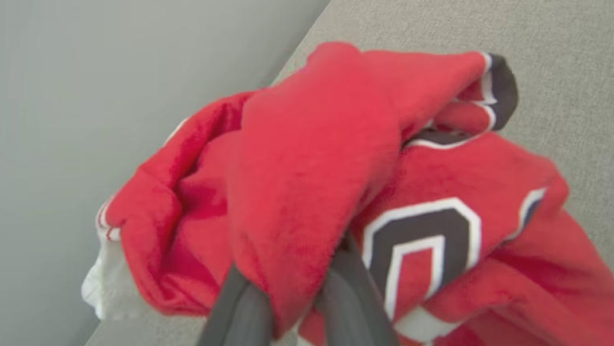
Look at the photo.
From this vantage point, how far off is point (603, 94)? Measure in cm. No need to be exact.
32 centimetres or so.

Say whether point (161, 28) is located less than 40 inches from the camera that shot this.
Yep.

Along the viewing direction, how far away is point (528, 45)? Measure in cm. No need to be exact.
36 centimetres or so.

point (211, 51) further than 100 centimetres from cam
Nope.

